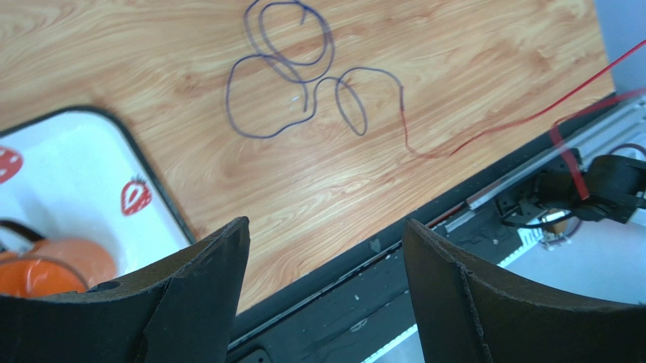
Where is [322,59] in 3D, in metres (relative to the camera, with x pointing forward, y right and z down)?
(0.421, -0.006, -0.161)

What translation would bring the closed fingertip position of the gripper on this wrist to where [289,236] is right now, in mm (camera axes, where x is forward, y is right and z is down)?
(272, -48, 48)

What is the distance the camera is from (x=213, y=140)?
384 millimetres

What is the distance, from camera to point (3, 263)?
0.842 feet

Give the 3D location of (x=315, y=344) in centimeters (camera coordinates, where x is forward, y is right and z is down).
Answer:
(44.0, -1.7, 21.5)

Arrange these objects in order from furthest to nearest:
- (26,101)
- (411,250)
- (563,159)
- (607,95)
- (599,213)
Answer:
(607,95), (563,159), (599,213), (26,101), (411,250)

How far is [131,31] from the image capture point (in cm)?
35.0

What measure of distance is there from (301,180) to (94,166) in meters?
0.228

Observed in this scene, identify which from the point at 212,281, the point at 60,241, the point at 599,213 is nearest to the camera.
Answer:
the point at 212,281

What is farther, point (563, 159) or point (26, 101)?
point (563, 159)

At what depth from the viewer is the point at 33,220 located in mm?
329

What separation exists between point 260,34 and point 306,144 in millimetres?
144

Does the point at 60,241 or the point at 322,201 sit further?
the point at 322,201

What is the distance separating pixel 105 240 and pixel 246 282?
0.163 metres

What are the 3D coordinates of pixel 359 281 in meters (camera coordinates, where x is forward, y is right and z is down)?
(0.458, 0.045, 0.136)

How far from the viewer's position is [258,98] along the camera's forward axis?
0.398m

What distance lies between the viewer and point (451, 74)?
19.18 inches

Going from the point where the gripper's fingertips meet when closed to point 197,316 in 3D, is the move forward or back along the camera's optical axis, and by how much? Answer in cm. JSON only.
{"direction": "back", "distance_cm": 6.1}

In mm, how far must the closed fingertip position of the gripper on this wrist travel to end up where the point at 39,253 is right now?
267

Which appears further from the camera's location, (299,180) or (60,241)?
(299,180)

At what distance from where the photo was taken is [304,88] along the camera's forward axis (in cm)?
41.5

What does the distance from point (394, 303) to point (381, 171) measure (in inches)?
7.55

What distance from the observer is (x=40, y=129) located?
0.319m

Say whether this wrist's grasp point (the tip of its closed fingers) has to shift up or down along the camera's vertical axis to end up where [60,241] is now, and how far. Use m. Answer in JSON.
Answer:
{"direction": "down", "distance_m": 0.035}

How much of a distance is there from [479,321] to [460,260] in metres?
0.023

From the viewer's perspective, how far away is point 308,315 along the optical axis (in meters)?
0.437

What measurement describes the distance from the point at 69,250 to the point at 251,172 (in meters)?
0.192
